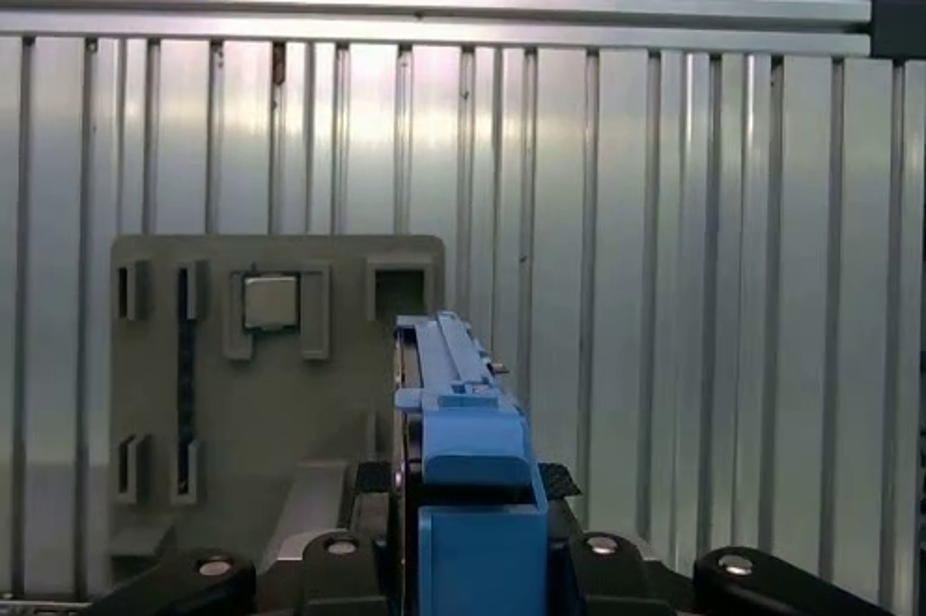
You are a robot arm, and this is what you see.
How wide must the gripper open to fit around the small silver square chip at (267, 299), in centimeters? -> around 3.3 cm
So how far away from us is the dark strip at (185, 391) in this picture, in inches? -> around 17.8 in
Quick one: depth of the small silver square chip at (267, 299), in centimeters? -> around 45.1 cm
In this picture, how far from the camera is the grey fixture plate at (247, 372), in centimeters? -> around 45.9 cm
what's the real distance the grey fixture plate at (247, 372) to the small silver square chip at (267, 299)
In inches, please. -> around 1.9 in
